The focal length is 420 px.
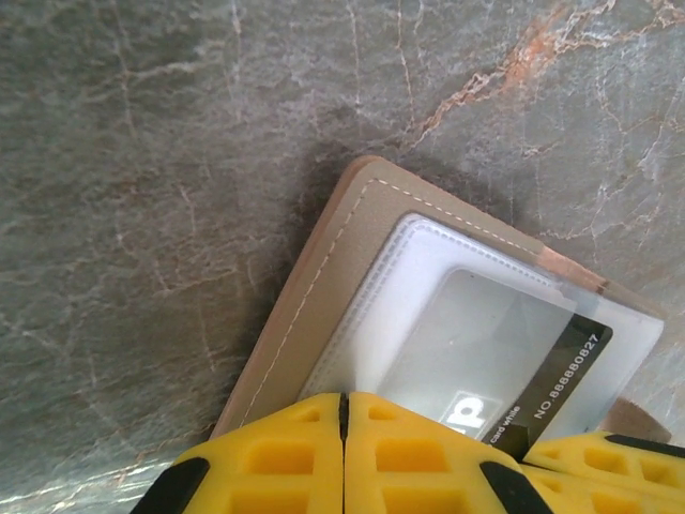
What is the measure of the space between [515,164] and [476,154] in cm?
1.3

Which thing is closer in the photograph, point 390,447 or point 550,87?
point 390,447

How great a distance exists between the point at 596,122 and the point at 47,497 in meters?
0.147

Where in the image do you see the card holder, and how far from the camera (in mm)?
(321, 278), 77 mm

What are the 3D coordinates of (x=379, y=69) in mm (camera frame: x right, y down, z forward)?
(7, -33, 74)

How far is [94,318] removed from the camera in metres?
0.068

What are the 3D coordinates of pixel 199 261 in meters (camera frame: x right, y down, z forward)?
(-0.024, 0.001, 0.073)

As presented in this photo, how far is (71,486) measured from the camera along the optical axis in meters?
0.078

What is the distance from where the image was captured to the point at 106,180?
0.061 m

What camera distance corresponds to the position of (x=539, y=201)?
0.109 meters

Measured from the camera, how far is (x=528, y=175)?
103 millimetres

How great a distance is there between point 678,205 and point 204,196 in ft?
0.520

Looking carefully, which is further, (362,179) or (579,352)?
(579,352)

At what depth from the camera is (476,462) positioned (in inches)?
2.46

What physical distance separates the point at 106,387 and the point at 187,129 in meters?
0.047

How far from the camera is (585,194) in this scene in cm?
11.7

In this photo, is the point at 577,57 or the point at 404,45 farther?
the point at 577,57

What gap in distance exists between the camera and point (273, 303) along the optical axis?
0.273 ft
